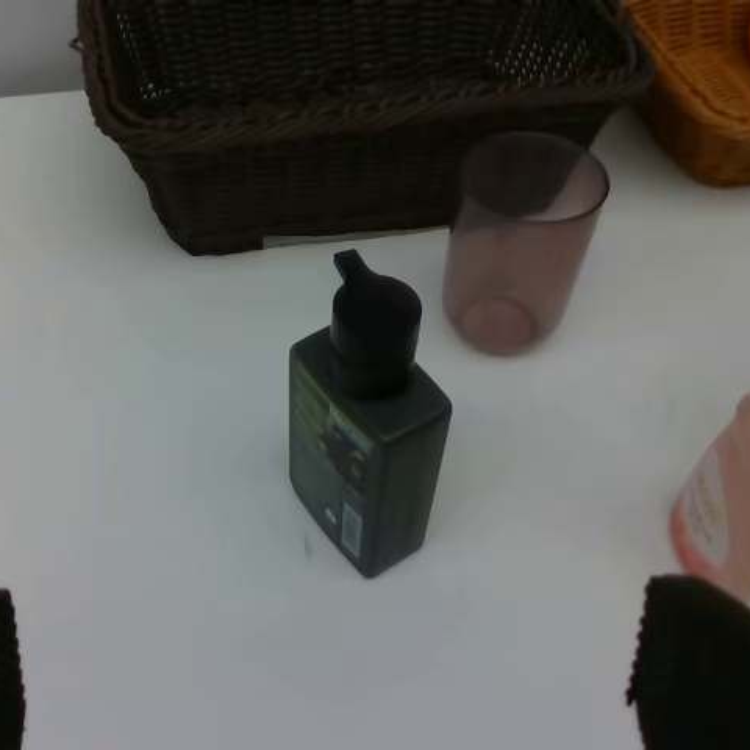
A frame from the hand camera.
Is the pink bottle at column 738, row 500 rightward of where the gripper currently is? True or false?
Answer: True.
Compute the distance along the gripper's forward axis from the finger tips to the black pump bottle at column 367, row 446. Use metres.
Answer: 0.20 metres.
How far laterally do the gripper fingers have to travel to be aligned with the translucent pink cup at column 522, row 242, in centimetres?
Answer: Right: 10 centimetres.
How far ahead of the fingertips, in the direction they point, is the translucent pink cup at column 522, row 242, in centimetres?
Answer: 32 centimetres.
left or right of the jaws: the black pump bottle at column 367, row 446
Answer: Right.
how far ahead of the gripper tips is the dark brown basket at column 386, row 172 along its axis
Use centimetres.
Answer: 41 centimetres.
